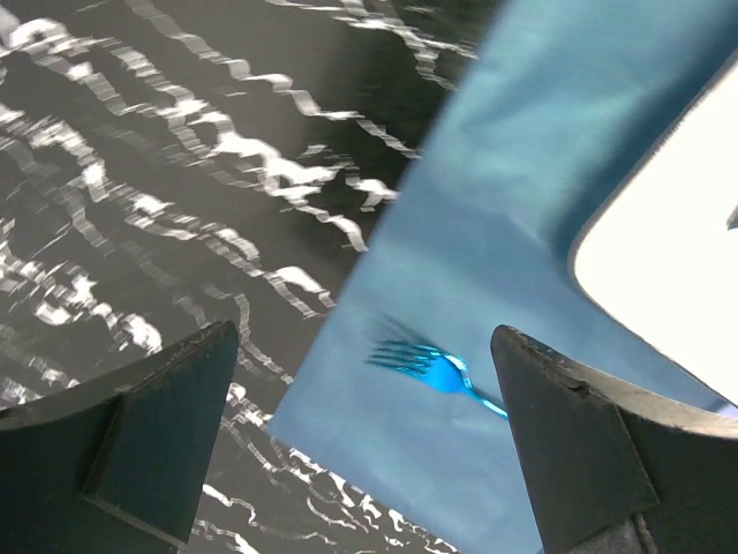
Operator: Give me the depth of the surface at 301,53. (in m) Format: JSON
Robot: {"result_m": 0.219}
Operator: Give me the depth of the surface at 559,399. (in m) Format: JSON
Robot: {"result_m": 0.101}
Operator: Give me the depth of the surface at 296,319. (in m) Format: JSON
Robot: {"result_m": 0.271}
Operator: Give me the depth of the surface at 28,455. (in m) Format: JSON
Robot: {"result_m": 0.061}
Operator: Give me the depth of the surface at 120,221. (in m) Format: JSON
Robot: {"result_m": 0.277}
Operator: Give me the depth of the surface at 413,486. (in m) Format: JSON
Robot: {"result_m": 0.293}
